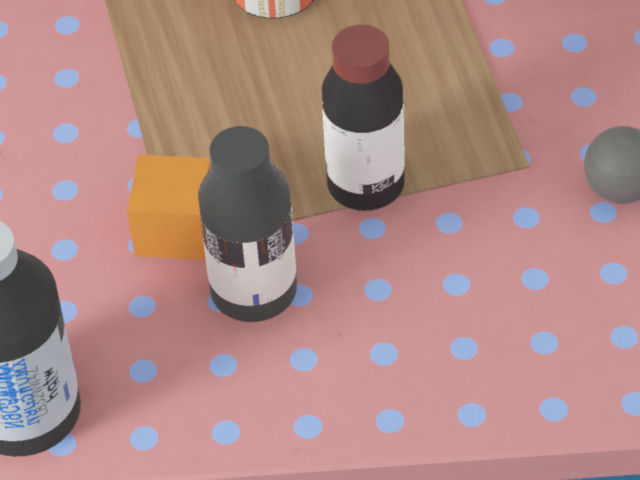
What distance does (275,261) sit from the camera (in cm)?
122.4

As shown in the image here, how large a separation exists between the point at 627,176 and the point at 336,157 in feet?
0.516

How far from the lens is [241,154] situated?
1.179m

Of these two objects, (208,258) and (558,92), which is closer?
(208,258)

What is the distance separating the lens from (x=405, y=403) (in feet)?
4.008

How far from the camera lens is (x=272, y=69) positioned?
1.367 m

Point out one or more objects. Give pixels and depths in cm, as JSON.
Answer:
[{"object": "ball", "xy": [615, 165], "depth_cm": 126.7}]

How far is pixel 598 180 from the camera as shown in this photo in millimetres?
1275

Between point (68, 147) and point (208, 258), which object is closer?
point (208, 258)

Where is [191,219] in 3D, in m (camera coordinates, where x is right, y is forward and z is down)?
(-0.069, 1.255, -0.011)

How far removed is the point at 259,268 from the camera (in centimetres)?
122.2

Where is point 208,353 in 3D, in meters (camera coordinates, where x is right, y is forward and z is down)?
(-0.059, 1.246, 0.060)

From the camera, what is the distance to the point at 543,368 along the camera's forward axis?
48.50 inches

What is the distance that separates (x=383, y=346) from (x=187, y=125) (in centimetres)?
19.1

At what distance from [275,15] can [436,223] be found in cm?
17.7

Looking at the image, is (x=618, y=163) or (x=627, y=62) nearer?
(x=618, y=163)

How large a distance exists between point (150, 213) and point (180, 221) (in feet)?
0.055

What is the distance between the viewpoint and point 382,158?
1.268m
